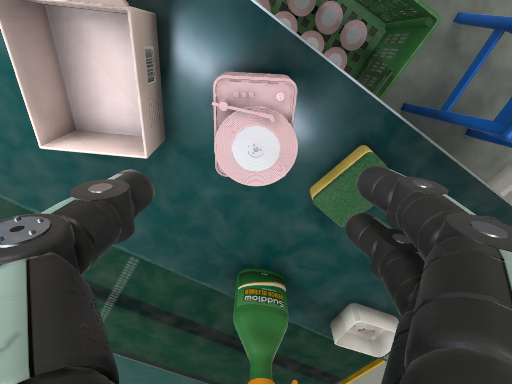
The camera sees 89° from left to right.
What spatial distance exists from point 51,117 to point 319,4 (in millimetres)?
910

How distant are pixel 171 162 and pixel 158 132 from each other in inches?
2.08

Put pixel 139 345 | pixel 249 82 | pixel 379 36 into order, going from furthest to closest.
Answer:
pixel 379 36, pixel 139 345, pixel 249 82

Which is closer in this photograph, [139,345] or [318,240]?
[318,240]

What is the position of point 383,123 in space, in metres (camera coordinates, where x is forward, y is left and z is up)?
(0.318, -0.155, 0.083)

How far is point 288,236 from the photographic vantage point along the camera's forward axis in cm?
40.7

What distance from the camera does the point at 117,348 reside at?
1.895 feet

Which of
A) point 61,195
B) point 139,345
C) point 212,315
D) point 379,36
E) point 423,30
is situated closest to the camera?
point 61,195

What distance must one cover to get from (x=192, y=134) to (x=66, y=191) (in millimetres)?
207

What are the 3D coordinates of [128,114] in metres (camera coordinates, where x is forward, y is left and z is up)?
(0.313, 0.153, 0.093)

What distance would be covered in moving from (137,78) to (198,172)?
142 mm

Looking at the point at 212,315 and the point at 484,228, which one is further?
the point at 212,315

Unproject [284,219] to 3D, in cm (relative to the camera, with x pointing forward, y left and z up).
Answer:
(39.1, -4.3, -4.1)

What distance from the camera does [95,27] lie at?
0.269m

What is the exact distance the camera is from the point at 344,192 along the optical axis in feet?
1.082

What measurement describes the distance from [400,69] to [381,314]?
629 millimetres

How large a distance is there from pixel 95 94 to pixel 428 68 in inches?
44.11

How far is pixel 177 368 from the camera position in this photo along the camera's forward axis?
61.6cm

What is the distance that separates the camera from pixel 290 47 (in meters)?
0.279

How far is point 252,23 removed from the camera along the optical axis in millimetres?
269

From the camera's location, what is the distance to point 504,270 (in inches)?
2.47

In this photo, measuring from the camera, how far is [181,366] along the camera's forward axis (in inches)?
24.09
